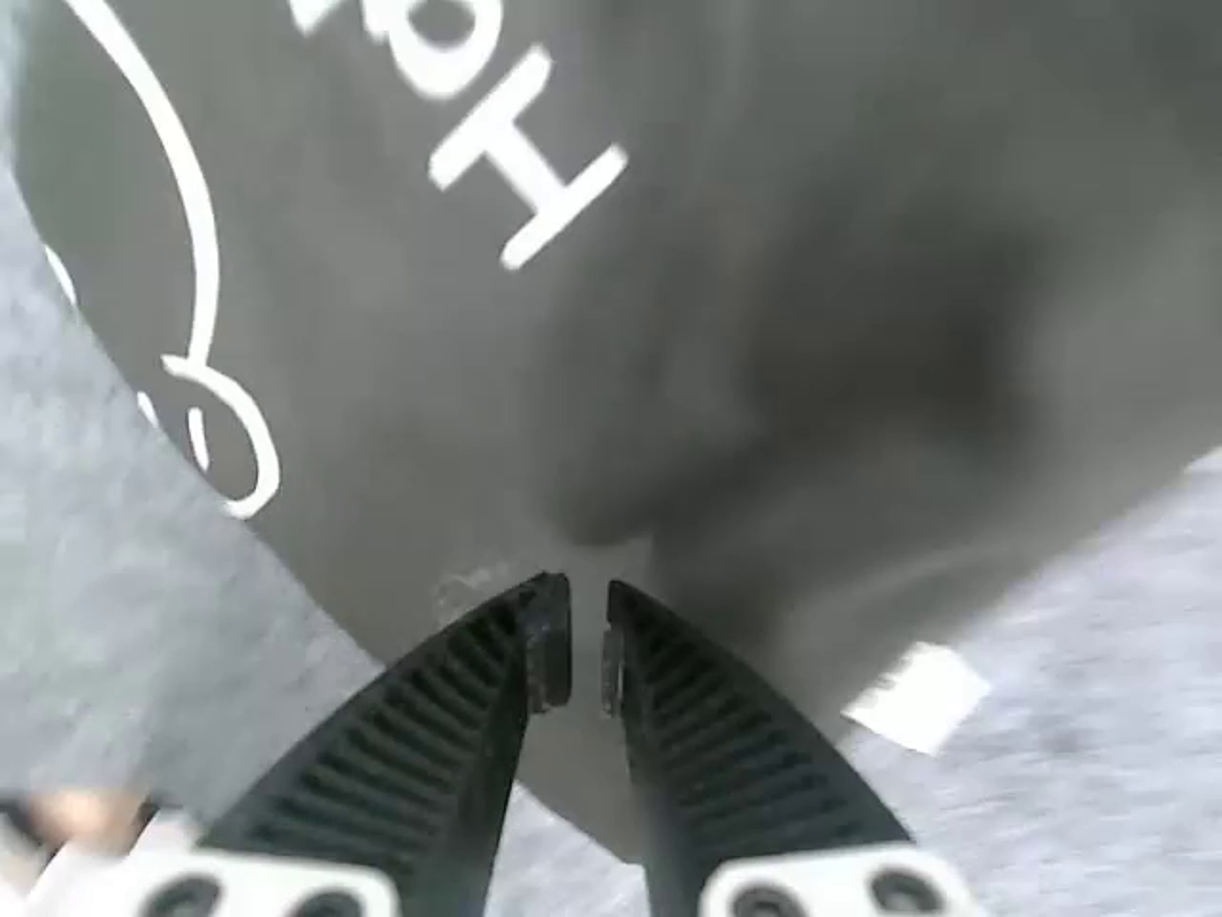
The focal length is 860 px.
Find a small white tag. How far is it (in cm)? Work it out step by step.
Position in the image: (930, 692)
Opposite edges: (884, 736), (961, 659)
Size in the image = √((961 - 884)² + (736 - 659)²) = 109 px
Real size ≈ 3.2 cm
Depth = focal length · real size / size in the image = 860 · 3.2 / 109 = 25.2 cm
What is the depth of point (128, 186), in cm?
18.6
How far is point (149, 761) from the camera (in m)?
0.247
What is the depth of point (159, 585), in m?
0.226
